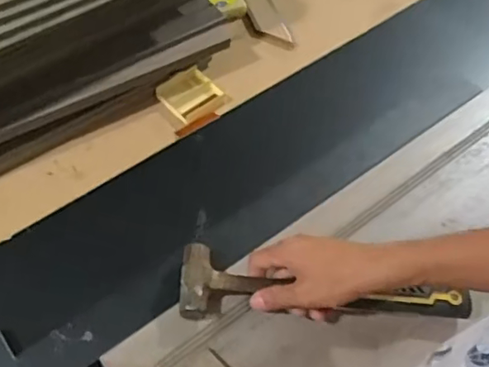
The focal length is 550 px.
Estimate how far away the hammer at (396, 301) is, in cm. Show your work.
Edges: (180, 292), (468, 292)
Real size across the line of sight ≈ 28.2 cm
Size in pixels = 468 - 180 = 288 px
Depth = focal length × real size / size in pixels = 550 × 28.2 / 288 = 53.9 cm
